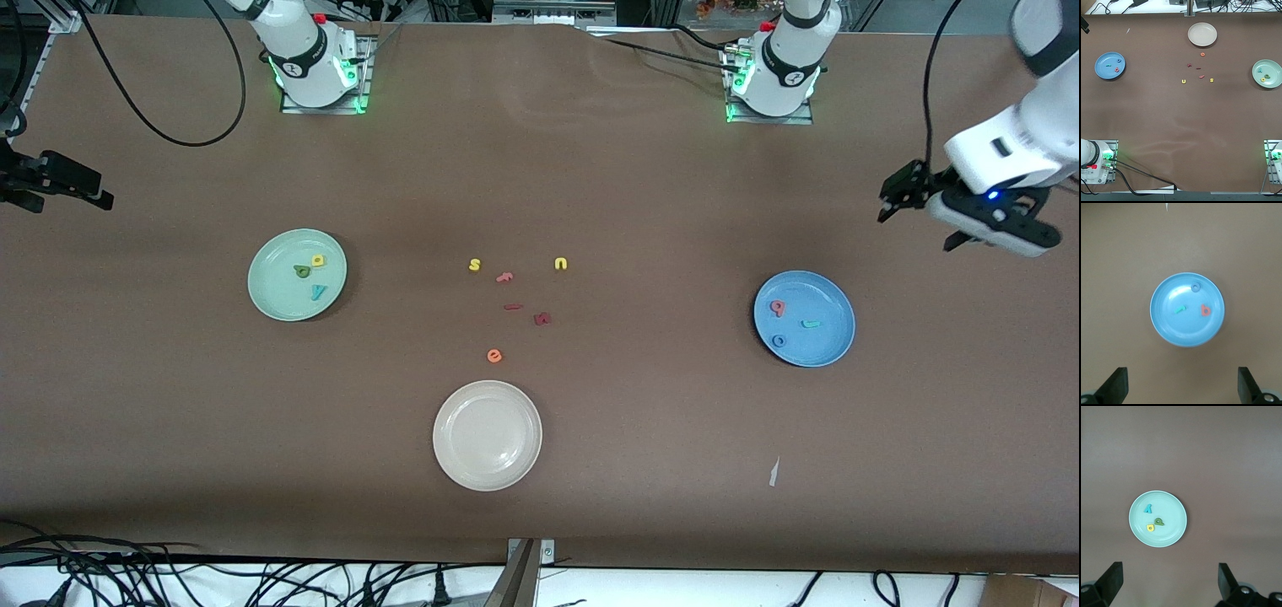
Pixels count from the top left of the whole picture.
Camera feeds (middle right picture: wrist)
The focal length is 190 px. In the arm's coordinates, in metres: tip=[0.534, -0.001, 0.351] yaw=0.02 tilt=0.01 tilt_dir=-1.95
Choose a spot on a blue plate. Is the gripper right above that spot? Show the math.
Blue plate: at (1172, 327)
Going straight down, the gripper lands at: (1192, 311)
Error right in the image ~ -0.056 m
Error up in the image ~ -0.045 m
Image right, in the arm's axes = (cos(yaw), sin(yaw)) = (cos(0.02), sin(0.02)) = (1.000, 0.020)
Image up, in the arm's axes = (-sin(yaw), cos(yaw)) = (-0.020, 1.000)
Move = error right * image right + error up * image up = -0.056 * (1.000, 0.020) + (-0.045) * (-0.020, 1.000) = (-0.055, -0.046) m
Target = tip + move = (0.534, -0.001) + (-0.055, -0.046) = (0.479, -0.047) m
Distance to move = sqrt((-0.055)**2 + (-0.046)**2) = 0.072 m
Lined up (within 0.02 m)? 0.072 >= 0.02, so no
